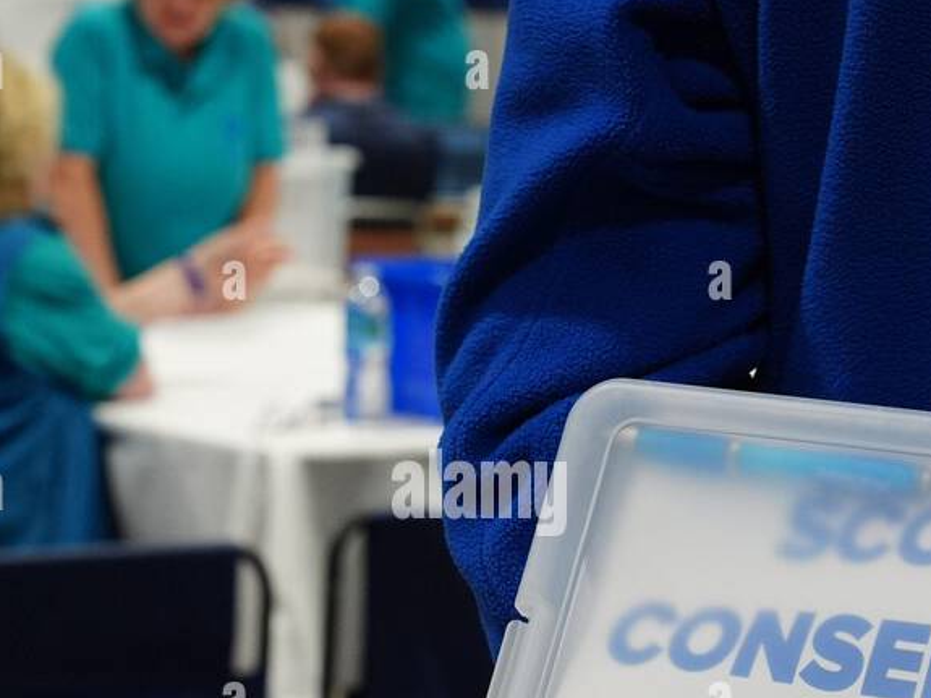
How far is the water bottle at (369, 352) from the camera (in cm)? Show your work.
Edge pixels: (366, 264), (366, 421)
Actual size: about 22.7 cm
Apparent size = 421 - 264 = 157 px
Focal length: about 2590 px
Depth = focal length * actual size / apparent size = 2590 * 22.7 / 157 = 374.5 cm
